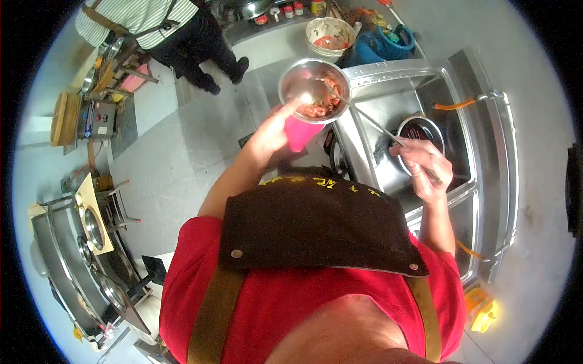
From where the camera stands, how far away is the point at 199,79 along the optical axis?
114.4cm

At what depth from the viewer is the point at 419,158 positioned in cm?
20.5

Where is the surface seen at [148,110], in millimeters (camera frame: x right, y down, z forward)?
(-1365, -734, 1190)

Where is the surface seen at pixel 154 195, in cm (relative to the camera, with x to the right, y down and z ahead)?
(-129.5, 4.5, 133.9)

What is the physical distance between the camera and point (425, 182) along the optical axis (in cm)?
22.5

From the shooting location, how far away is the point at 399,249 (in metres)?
0.19

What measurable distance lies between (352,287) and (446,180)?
0.20m

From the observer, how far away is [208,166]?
1320 mm

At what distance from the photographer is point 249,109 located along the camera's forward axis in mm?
1216

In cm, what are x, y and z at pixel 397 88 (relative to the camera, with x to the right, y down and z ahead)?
(46.4, -46.9, 66.7)

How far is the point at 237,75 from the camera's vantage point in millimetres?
1156

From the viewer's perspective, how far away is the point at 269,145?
0.37 metres

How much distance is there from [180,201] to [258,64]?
50.55 inches

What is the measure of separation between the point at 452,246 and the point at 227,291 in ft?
1.35

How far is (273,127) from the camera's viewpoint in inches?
14.01
